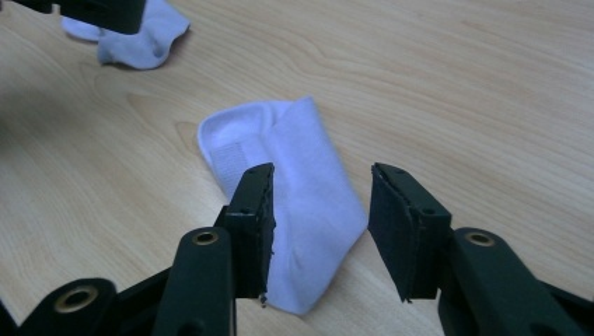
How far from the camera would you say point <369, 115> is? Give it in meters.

around 0.207m

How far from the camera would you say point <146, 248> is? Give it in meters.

around 0.163m

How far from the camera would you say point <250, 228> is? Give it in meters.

around 0.071m

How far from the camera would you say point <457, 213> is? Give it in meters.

around 0.163m

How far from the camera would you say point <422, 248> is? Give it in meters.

around 0.071m

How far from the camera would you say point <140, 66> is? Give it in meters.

around 0.249m

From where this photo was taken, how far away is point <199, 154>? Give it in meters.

around 0.198m

